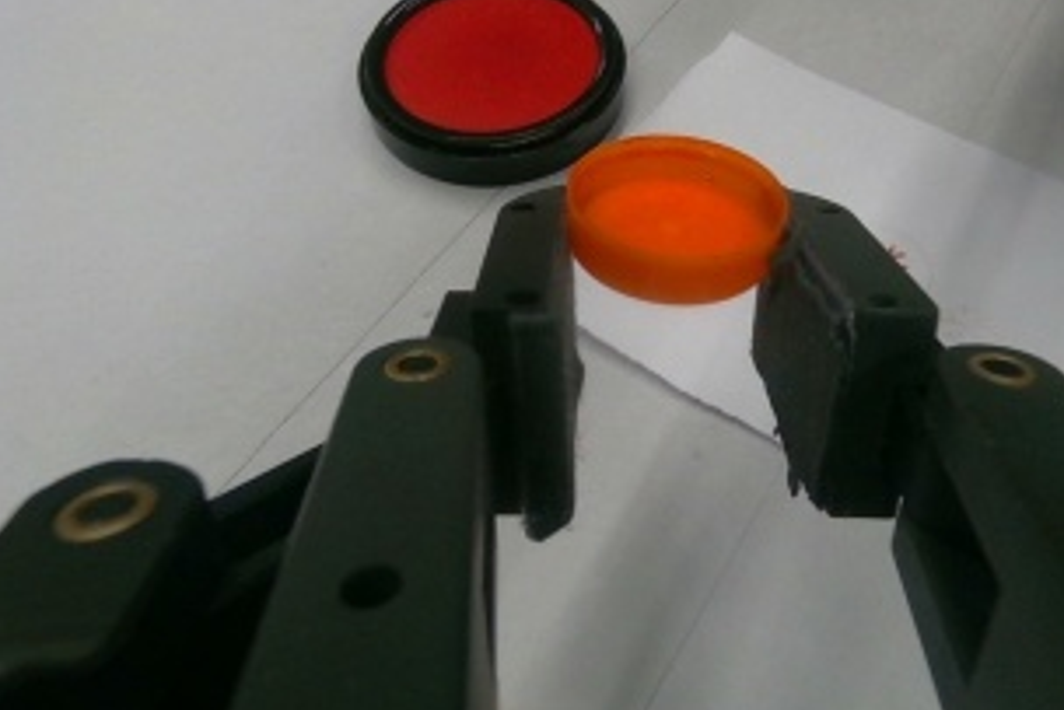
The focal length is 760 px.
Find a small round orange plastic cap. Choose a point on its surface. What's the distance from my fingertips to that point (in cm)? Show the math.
Where the fingertips would meet: at (649, 292), depth ≈ 10.8 cm
Small round orange plastic cap: at (680, 208), depth ≈ 8.6 cm
Forward = object depth - fingertip depth = 8.6 - 10.8 = -2.2 cm
Right of the fingertips ≈ 0.3 cm
Down from the fingertips ≈ -0.9 cm
Straight-line distance = sqrt(forward^2 + right^2 + down^2) = sqrt((-2.2)^2 + 0.3^2 + (-0.9)^2) = 2.4 cm
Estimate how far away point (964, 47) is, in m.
0.22
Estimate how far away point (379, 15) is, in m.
0.22
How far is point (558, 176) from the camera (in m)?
0.20
